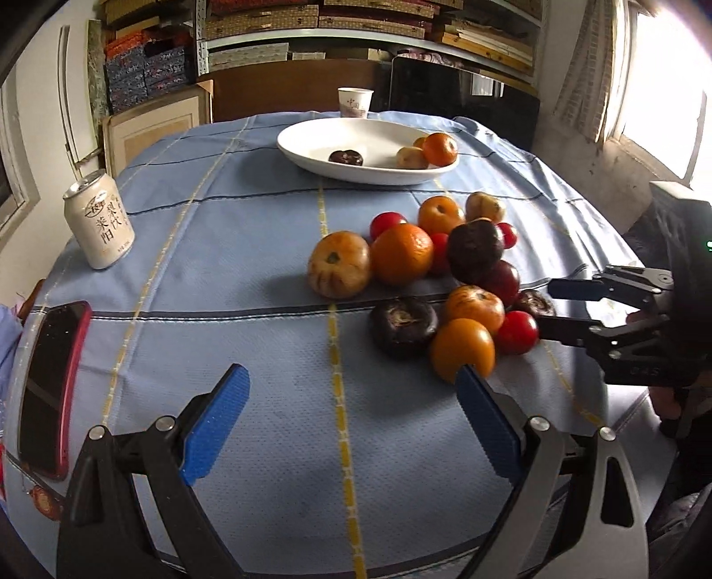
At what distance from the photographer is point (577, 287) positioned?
0.569ft

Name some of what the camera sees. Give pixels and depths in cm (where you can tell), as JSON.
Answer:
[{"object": "yellow-orange fruit", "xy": [463, 350], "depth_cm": 13.3}, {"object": "red-edged phone", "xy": [48, 387]}, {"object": "white plate", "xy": [311, 161], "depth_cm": 27.1}, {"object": "drink can", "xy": [99, 222]}, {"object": "paper cup", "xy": [354, 103], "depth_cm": 45.4}]

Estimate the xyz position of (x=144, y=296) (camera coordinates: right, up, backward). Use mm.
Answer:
(-173, -2, -180)

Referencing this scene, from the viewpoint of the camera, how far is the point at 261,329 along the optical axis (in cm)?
17.2

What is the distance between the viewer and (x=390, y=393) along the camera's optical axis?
147 millimetres

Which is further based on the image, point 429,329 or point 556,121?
point 556,121

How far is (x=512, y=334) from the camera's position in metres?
0.155

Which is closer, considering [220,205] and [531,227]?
[220,205]

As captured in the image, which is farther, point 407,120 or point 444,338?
point 407,120

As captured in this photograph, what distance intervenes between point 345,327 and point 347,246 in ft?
0.173

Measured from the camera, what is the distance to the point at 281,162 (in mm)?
345

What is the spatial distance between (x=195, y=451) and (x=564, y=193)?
603mm

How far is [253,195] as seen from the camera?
284mm

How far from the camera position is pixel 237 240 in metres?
0.229

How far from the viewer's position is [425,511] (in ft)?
0.317

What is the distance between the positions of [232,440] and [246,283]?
0.116 metres

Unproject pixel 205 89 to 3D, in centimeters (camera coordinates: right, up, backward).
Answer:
(-68.0, 94.7, -86.8)

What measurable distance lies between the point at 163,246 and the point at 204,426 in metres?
0.223
